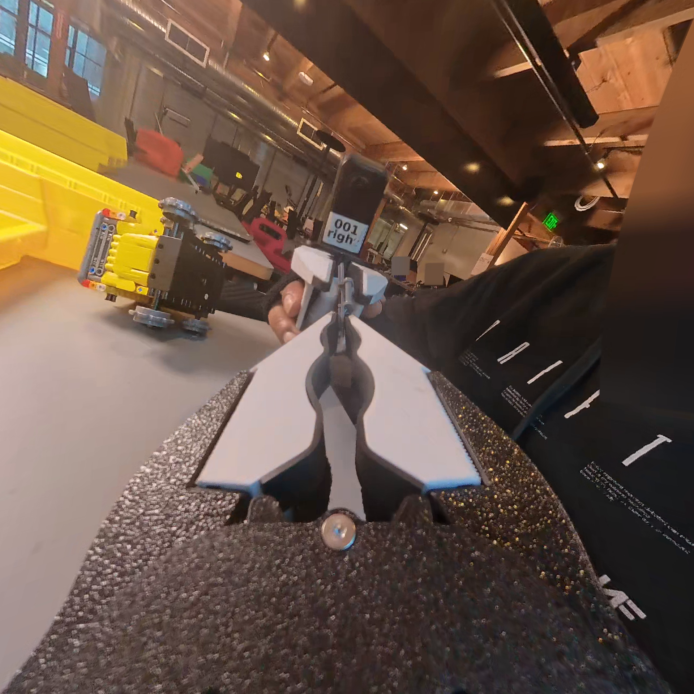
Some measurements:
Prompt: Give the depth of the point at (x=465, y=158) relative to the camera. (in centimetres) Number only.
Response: 414

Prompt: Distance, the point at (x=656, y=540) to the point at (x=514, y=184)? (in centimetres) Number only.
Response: 551

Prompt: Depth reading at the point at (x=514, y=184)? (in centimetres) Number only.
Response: 443

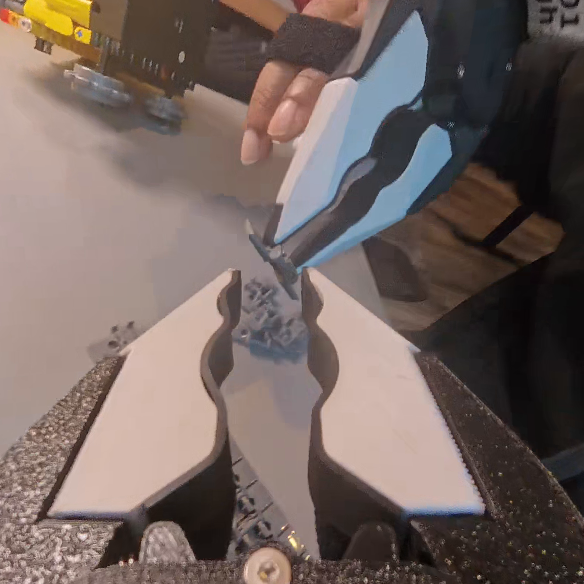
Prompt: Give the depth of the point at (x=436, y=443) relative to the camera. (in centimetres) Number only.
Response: 7

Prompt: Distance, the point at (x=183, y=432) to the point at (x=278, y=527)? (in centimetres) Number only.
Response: 13

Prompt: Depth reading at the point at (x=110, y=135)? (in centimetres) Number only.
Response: 30

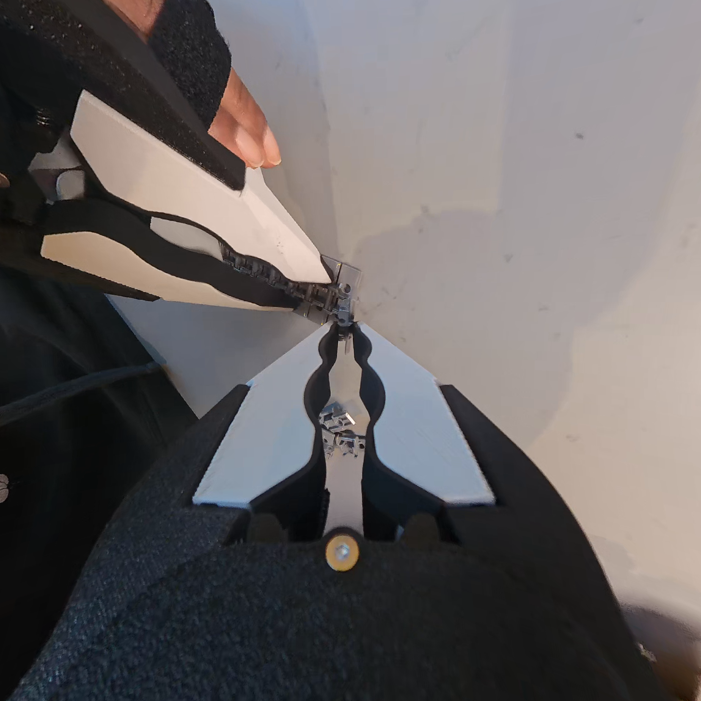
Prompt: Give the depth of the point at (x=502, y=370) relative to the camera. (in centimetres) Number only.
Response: 15

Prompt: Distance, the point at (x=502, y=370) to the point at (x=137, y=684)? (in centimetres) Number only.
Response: 15

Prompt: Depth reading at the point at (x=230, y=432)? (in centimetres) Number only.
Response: 8

